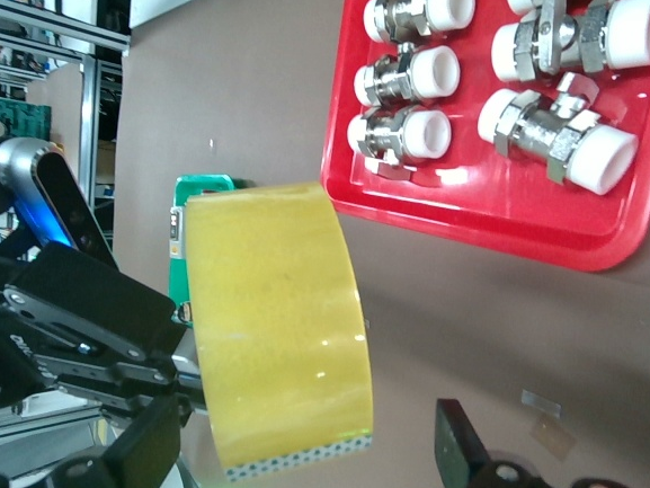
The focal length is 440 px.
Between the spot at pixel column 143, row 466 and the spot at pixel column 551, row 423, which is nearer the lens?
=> The spot at pixel column 143, row 466.
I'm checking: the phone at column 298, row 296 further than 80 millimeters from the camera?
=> No phone visible.
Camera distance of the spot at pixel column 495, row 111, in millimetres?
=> About 316 millimeters.
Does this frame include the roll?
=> Yes.
